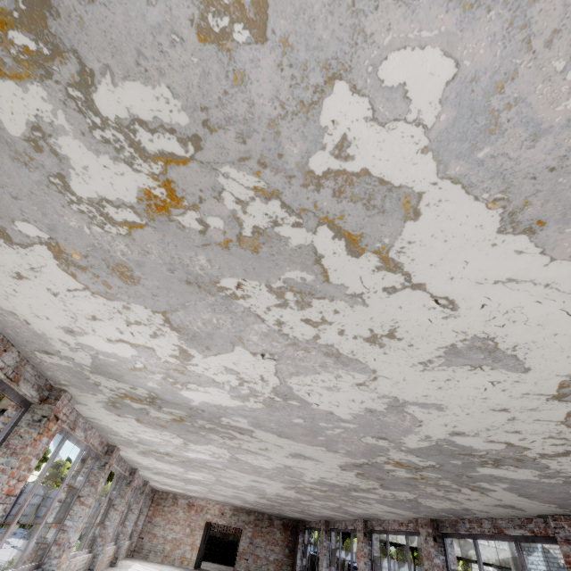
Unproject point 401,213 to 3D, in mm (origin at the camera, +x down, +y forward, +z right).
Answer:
(-353, 1404, 573)

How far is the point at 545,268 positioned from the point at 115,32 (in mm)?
2212

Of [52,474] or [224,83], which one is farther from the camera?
[52,474]

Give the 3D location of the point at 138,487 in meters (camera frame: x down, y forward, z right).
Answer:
(10.05, 14.20, -7.30)

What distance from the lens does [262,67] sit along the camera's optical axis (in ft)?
3.47

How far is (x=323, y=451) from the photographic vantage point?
4934 mm

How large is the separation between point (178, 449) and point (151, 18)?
26.1 ft

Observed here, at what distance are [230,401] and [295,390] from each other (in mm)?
1121

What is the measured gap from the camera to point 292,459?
5.83m

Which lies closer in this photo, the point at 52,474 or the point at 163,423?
the point at 163,423

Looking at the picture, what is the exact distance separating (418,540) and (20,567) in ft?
87.0

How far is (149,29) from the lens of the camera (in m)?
1.03

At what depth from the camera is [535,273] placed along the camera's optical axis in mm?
1540

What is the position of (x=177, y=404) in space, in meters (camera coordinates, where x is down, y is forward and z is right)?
(1.78, 4.28, -1.62)

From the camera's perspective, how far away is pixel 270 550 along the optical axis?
1803 centimetres

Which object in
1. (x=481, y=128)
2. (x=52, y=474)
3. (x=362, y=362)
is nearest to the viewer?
(x=481, y=128)

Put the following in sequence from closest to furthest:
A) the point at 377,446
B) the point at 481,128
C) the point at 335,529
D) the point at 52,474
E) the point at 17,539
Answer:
the point at 481,128 < the point at 377,446 < the point at 335,529 < the point at 17,539 < the point at 52,474

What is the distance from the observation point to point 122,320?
8.66ft

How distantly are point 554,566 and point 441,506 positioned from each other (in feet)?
86.2

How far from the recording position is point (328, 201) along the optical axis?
1.42 metres

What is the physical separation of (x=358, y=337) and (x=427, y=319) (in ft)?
1.73

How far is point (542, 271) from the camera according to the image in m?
1.53

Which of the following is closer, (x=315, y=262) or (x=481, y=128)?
(x=481, y=128)
